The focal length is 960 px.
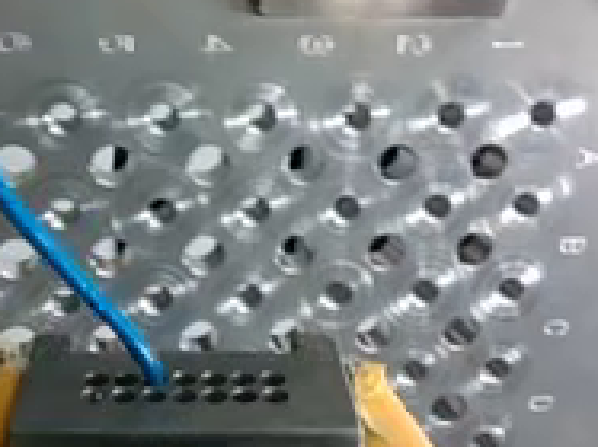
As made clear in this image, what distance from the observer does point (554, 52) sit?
0.688ft

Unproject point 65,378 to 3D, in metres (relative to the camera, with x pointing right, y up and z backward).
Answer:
(-0.029, -0.019, -0.116)

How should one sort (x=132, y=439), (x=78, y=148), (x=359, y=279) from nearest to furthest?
(x=132, y=439) → (x=78, y=148) → (x=359, y=279)

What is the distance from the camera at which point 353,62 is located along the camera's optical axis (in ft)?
0.653

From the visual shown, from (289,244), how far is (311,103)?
32 millimetres

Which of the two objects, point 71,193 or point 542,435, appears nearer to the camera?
point 71,193

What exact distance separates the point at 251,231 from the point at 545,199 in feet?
0.215

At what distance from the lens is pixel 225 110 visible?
0.196 meters

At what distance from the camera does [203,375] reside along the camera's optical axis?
0.384 feet

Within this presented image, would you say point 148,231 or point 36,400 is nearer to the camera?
point 36,400

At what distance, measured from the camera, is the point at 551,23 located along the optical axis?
0.207 m

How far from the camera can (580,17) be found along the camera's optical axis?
0.209 meters

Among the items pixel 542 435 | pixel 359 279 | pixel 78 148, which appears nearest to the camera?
pixel 78 148

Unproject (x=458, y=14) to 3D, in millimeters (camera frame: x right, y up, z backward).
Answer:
(31, 41, -197)

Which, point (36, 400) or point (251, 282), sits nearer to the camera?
point (36, 400)

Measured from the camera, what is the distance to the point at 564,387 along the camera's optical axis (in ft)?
0.784

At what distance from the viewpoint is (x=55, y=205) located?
19.4 centimetres

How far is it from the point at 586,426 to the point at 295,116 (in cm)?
11.0

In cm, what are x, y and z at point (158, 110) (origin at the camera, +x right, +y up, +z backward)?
(-2.8, 2.3, -19.2)

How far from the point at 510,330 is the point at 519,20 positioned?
0.231ft

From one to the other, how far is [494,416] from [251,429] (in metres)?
0.141

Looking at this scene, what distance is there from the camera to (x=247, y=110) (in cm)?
19.7
